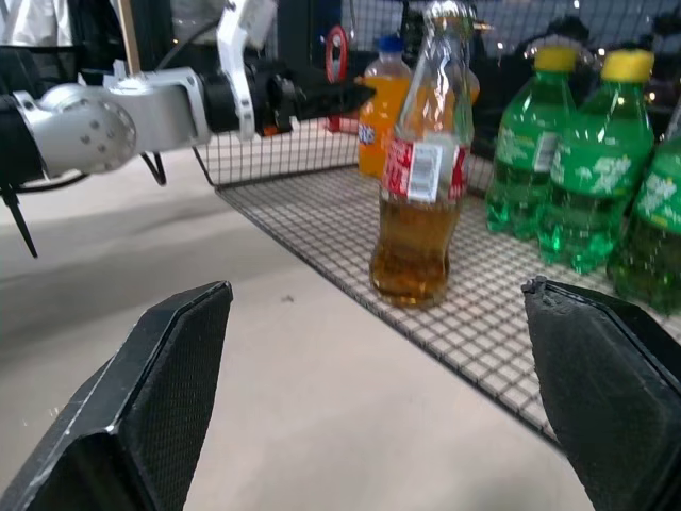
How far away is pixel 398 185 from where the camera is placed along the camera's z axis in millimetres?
260

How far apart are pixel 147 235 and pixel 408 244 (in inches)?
8.92

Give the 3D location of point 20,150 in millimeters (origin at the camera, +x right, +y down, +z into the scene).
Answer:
(-202, -67, 266)

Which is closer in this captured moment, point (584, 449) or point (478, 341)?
point (584, 449)

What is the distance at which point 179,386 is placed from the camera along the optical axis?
0.231 ft

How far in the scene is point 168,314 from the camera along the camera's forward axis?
0.251ft

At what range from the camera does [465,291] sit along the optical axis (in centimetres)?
31.4

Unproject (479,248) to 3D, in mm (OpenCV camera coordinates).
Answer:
(127, -6, 374)

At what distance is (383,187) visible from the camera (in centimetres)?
27.2

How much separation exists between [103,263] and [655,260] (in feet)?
1.293

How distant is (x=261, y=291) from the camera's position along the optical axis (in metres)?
0.297

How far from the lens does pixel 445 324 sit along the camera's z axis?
277mm

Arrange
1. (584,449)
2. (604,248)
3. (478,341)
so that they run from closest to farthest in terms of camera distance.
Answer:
1. (584,449)
2. (478,341)
3. (604,248)

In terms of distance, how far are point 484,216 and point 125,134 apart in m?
0.333

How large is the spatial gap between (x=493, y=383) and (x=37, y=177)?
318mm

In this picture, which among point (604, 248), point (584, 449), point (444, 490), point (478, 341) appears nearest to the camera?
point (584, 449)

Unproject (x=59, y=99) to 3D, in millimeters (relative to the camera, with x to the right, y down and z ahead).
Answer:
(-186, -104, 278)

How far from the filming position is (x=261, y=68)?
34.0 centimetres

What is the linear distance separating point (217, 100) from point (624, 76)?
292 millimetres

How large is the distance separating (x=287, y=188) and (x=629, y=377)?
1.440 ft

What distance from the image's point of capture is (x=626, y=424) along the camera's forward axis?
0.212ft

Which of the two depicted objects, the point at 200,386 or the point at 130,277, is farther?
the point at 130,277
